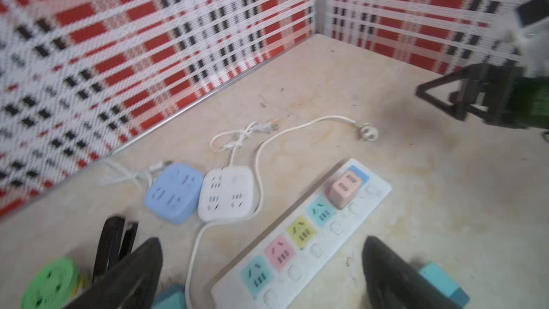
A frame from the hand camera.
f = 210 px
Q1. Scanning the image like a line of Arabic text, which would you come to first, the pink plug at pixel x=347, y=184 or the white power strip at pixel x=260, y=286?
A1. The pink plug

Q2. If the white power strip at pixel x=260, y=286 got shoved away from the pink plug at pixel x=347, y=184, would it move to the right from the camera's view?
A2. No

